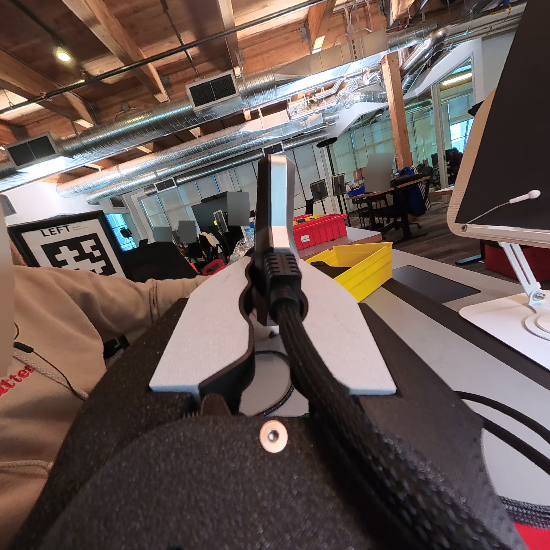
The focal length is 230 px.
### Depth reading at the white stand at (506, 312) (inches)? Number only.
15.6

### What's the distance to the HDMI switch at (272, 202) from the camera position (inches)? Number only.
4.4

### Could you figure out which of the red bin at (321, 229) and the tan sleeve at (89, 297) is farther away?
red bin

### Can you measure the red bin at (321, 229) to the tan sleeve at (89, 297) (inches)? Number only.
36.7

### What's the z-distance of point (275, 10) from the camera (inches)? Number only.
121.8

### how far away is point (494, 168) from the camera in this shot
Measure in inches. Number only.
14.0

